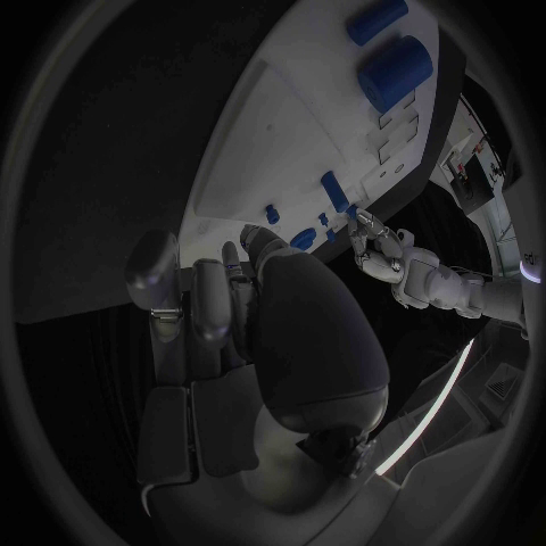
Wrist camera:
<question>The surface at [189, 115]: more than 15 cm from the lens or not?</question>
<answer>No.</answer>
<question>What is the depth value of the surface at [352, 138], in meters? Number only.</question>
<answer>0.129</answer>
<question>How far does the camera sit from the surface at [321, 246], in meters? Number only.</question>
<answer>0.470</answer>
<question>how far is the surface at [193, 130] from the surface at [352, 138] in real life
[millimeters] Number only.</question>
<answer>155</answer>
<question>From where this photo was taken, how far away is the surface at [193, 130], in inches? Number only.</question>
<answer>3.1</answer>
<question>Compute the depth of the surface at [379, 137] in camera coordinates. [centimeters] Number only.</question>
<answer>12.1</answer>
